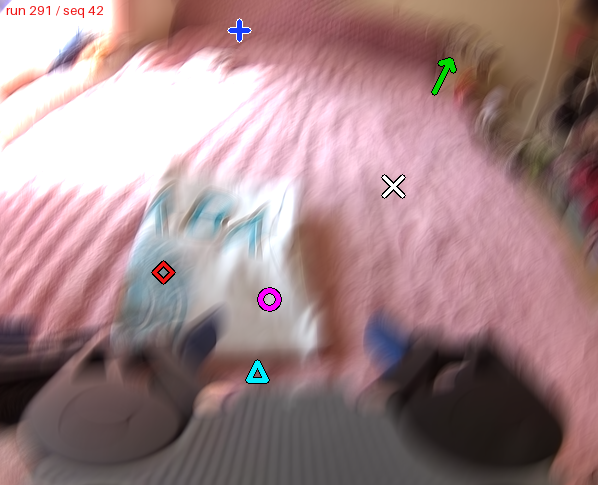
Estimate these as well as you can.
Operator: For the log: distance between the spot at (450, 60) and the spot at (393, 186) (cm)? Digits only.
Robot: 181.6
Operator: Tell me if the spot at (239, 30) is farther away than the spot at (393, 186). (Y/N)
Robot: Y
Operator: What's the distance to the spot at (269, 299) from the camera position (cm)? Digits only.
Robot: 33.2
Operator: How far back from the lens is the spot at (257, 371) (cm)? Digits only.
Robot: 28.7
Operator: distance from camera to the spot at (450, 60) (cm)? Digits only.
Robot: 147.5
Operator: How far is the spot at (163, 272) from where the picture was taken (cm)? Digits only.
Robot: 31.9
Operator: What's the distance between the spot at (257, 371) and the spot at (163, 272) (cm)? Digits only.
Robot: 16.4
